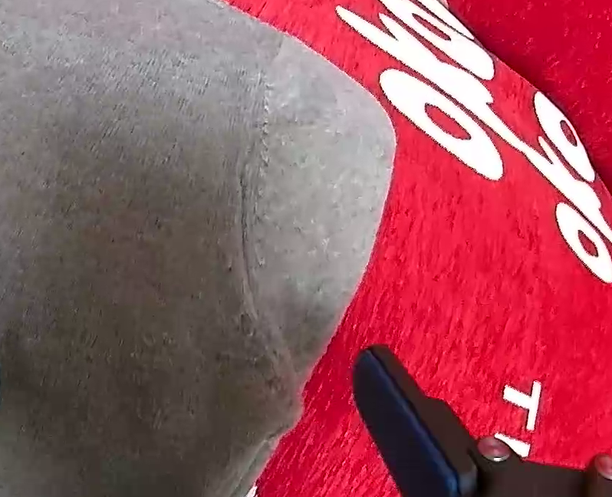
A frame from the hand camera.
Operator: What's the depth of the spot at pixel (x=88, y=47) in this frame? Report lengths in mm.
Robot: 163 mm
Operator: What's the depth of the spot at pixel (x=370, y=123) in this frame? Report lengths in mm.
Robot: 223 mm
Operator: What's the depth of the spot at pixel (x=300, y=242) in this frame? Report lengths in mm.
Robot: 171 mm
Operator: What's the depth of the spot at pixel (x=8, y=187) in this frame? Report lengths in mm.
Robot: 129 mm
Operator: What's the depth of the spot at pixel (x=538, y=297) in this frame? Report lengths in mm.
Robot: 310 mm
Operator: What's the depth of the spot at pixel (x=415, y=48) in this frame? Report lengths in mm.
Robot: 363 mm
